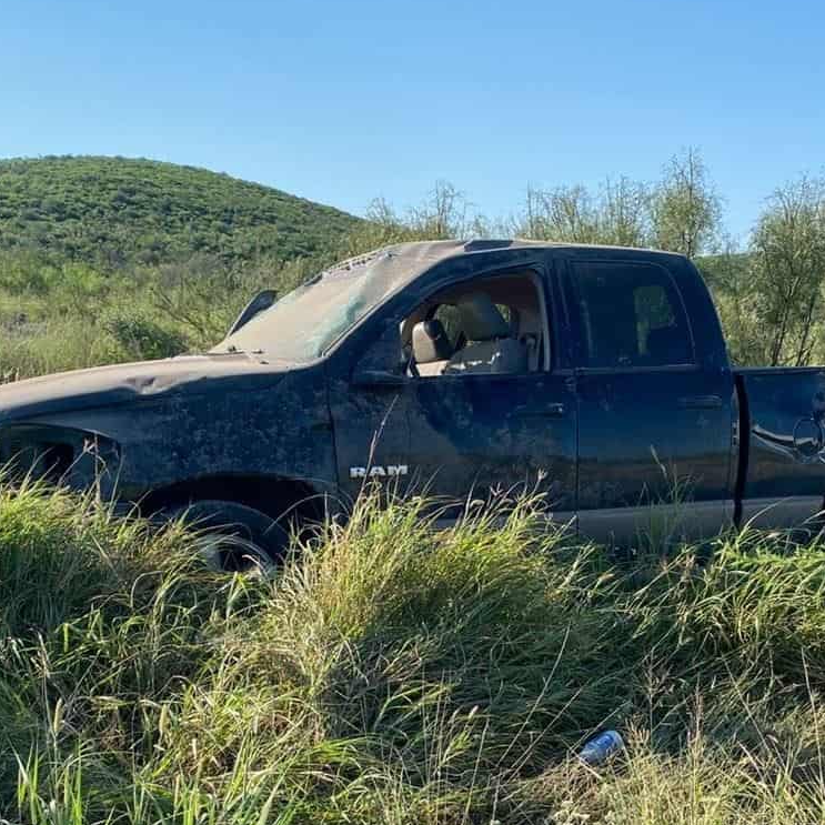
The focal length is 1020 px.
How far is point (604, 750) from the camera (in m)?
3.355
